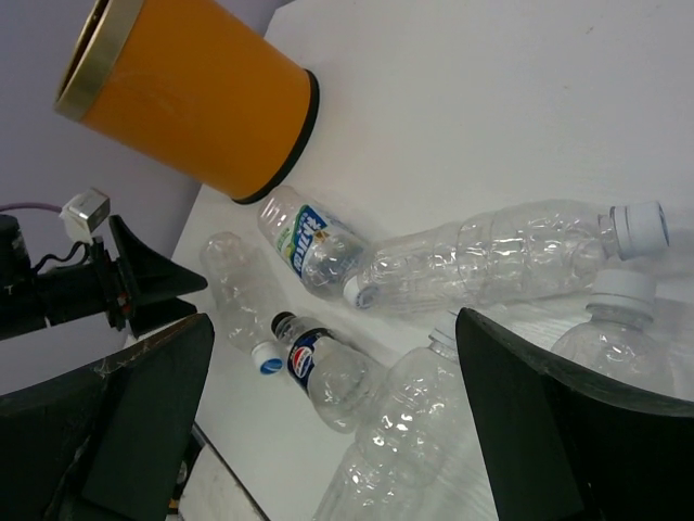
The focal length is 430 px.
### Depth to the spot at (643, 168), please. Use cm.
28

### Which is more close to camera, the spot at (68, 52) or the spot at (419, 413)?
spot at (419, 413)

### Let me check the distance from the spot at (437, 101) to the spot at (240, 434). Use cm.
42

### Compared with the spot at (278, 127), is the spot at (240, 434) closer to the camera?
yep

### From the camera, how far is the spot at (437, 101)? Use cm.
44

